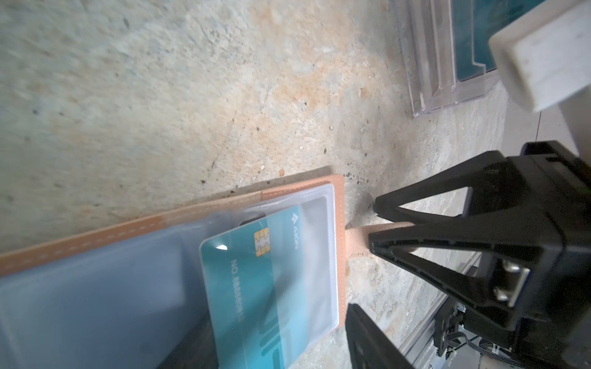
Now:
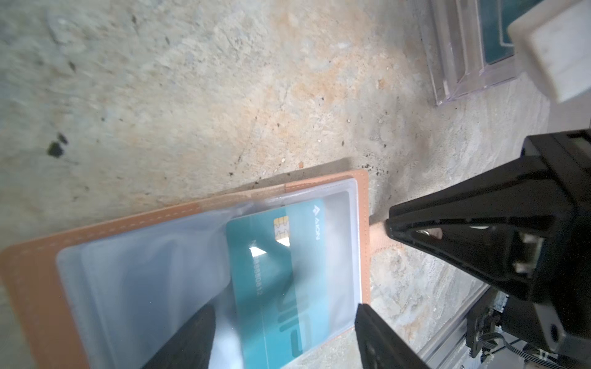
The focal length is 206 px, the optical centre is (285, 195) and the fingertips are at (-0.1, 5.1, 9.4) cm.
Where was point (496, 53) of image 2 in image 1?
[466, 71]
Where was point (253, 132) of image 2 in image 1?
[229, 136]
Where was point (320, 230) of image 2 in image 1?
[298, 239]
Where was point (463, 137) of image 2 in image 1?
[435, 148]
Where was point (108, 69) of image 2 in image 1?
[43, 49]
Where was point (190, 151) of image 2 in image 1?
[153, 155]
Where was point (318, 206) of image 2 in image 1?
[296, 214]
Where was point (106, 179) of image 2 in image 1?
[38, 187]
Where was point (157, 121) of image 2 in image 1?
[111, 118]
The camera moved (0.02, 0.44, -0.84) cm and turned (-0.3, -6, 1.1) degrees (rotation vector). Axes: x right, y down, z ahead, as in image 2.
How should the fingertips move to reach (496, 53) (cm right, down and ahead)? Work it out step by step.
Match in image 1: (466, 71)
Lens distortion: small, but non-square pixels can throw off triangulation
Estimated depth: about 17.4 cm
Right of the camera: about 17.8 cm
Down from the camera: about -11.3 cm
Offset = (right, down, depth) - fingertips = (17.8, -11.3, 17.4) - (-0.1, 5.1, 9.4) = (17.9, -16.4, 8.0) cm
Would the fingertips close on that exact spot? no
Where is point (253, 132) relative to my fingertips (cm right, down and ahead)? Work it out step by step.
Match in image 1: (229, 136)
Lens distortion: small
Without the rotation = (229, 136) rotated by (0.3, 6, -1.1) degrees = (250, 137)
Parallax in y = 137 - 132 = 5 px, too small to triangulate
Estimated depth: about 10.5 cm
Right of the camera: about -1.6 cm
Down from the camera: about -3.0 cm
Offset = (right, down, depth) - fingertips = (-1.6, -3.0, 10.5) - (-0.1, 5.1, 9.4) = (-1.5, -8.1, 1.1) cm
Would the fingertips close on that exact spot? no
